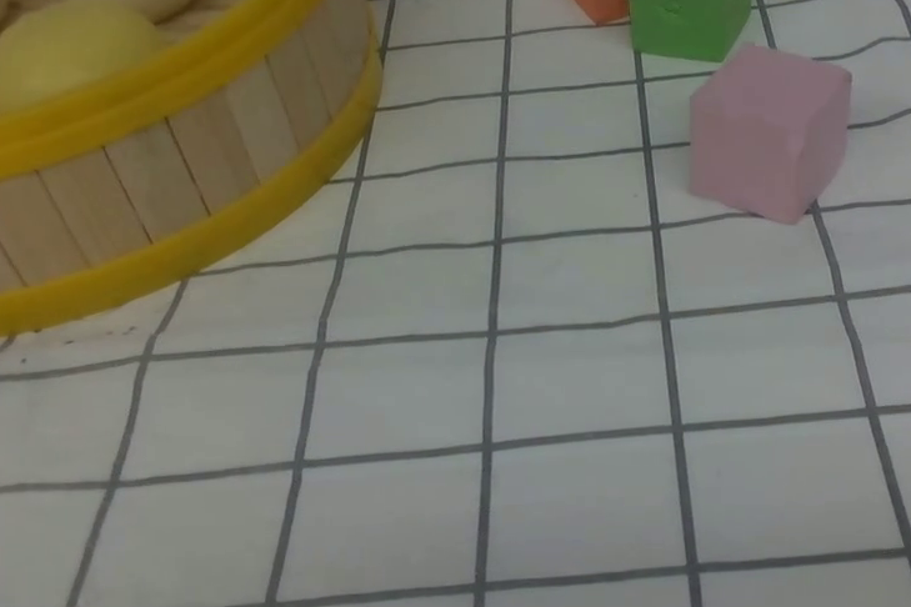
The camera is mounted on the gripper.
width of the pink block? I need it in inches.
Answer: roughly 1.9 in
